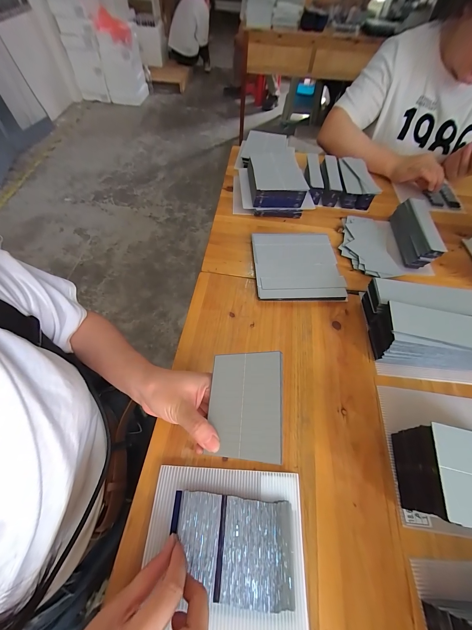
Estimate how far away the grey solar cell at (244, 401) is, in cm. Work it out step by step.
Opposite edges: (245, 353), (245, 460)
Real span ≈ 11.0 cm
Apparent span = 460 − 353 = 107 px
Focal length ≈ 240 px
Distance from the camera = focal length × real span ÷ apparent span = 240 × 11.0 ÷ 107 = 24.7 cm
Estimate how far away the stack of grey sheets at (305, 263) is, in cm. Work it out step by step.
Opposite edges: (256, 281), (345, 281)
Real span ≈ 17.1 cm
Apparent span = 345 − 256 = 89 px
Distance from the camera = focal length × real span ÷ apparent span = 240 × 17.1 ÷ 89 = 46.1 cm
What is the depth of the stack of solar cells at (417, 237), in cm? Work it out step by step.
Opposite edges: (400, 203), (428, 263)
Real span ≈ 13.4 cm
Apparent span = √((428 − 400)² + (263 − 203)²) = 66 px
Distance from the camera = focal length × real span ÷ apparent span = 240 × 13.4 ÷ 66 = 48.7 cm
